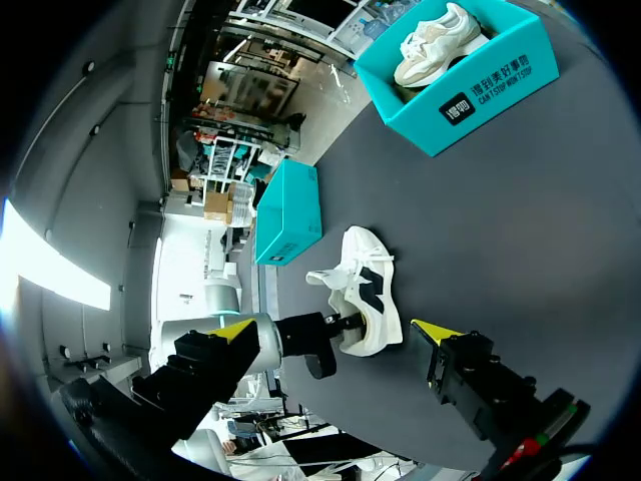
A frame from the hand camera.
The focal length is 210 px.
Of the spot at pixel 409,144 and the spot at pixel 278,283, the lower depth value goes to the spot at pixel 409,144.
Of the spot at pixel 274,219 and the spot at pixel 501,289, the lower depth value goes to the spot at pixel 501,289.
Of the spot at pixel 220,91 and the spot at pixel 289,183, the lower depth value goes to the spot at pixel 289,183.
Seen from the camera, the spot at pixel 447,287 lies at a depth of 324 mm.
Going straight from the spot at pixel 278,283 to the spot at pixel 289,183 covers 526 mm.
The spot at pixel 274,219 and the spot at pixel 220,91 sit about 4866 mm from each other.
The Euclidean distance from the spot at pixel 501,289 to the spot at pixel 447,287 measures 101 mm.
